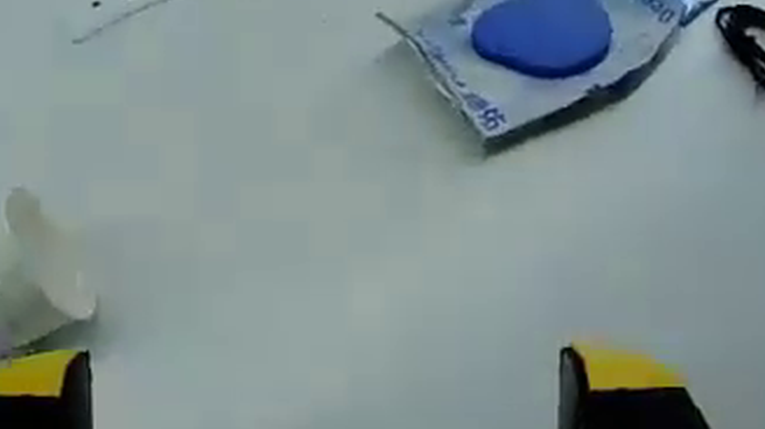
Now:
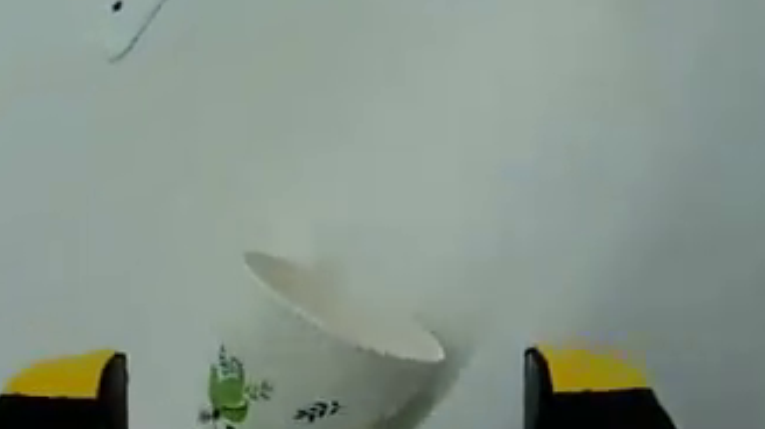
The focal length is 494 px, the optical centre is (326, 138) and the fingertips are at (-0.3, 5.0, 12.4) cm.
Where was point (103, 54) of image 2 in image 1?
[68, 33]
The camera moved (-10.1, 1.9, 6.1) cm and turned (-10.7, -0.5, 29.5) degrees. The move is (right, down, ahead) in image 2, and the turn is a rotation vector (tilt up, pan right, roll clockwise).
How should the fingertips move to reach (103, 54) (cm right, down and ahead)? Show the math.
Match in image 1: (68, 33)
Lens distortion: too large to triangulate
Depth by eye ~ 28.9 cm
Right of the camera ~ -14.2 cm
Down from the camera ~ -5.4 cm
From the fingertips = (right, down, depth) - fingertips = (-14.2, -5.4, 28.9) - (-0.3, 5.0, 12.4) = (-13.9, -10.4, 16.5) cm
Would the fingertips close on that exact spot? no
